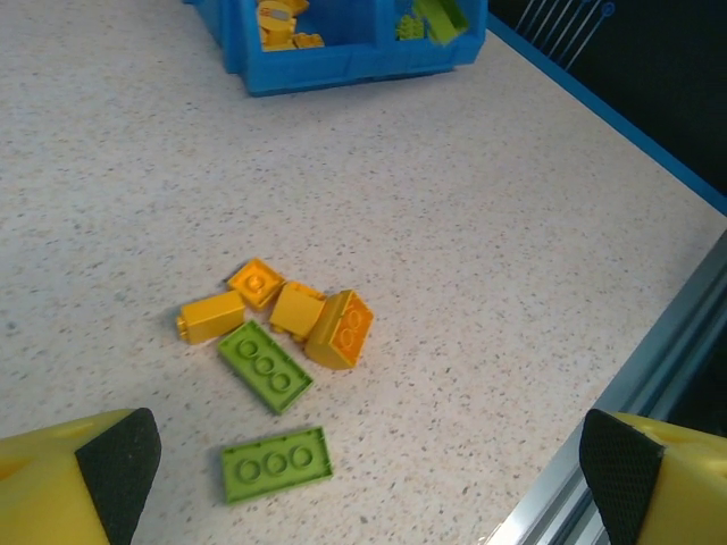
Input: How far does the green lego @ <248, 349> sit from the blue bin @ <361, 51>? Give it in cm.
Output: Best guess: 33.5 cm.
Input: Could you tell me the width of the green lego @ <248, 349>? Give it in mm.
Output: 34 mm wide.
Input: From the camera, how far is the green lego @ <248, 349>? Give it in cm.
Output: Roughly 30.6 cm.
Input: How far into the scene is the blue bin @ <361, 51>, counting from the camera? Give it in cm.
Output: 46.3 cm from the camera.
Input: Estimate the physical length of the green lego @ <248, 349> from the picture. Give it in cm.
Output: I'd say 6.3 cm.
